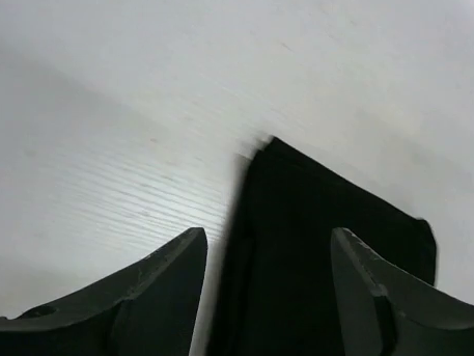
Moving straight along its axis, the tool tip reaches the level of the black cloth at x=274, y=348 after 1.0 cm.
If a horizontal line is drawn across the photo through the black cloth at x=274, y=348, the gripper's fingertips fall above it.
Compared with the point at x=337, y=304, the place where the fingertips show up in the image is higher.
